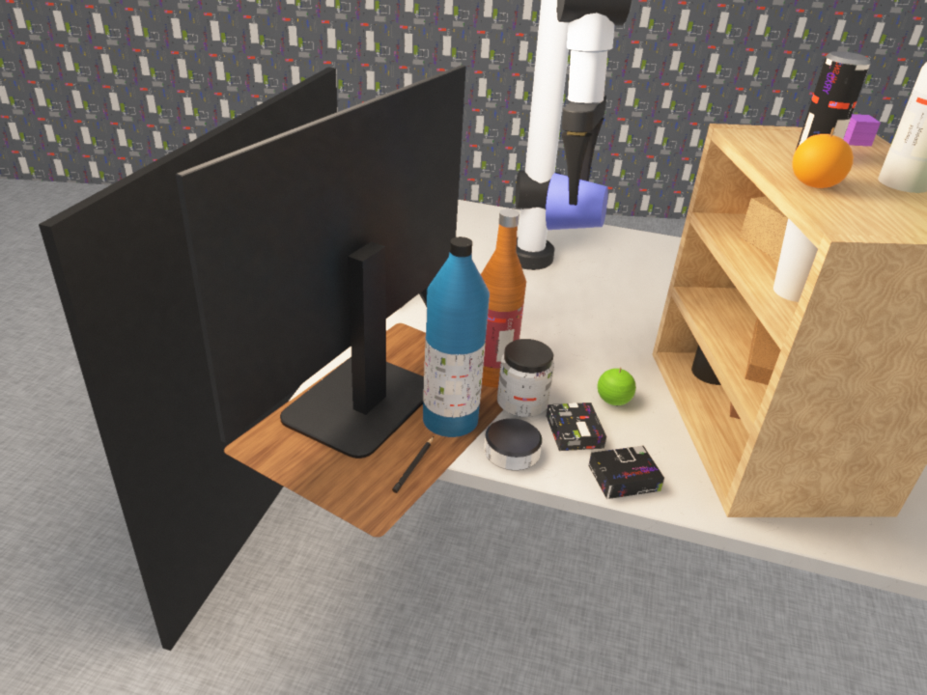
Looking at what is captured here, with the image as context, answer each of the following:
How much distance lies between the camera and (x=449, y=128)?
3.739 ft

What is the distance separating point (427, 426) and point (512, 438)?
141 millimetres

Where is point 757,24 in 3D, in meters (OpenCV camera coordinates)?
(1.248, -1.371, 3.131)

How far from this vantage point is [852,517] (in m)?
1.044

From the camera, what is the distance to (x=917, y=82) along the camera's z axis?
34.73 inches

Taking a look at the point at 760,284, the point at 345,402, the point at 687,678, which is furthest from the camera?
the point at 687,678

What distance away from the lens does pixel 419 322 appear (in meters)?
1.395

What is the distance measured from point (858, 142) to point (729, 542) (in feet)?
1.971

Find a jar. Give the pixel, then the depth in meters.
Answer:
(525, 377), 1.132 meters

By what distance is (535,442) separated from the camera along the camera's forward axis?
3.553 ft

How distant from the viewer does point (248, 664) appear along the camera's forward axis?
1581 millimetres

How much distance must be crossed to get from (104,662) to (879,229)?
164.1 centimetres

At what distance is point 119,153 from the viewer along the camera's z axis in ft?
11.452

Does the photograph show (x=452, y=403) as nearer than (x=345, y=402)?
Yes

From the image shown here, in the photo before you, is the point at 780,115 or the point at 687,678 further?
the point at 780,115

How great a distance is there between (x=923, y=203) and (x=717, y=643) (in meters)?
1.166

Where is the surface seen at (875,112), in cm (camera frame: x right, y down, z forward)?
(186.1, -106.3, 333.3)

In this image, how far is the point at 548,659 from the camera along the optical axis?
163.1cm

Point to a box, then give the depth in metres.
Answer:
(575, 427), 1.132 metres
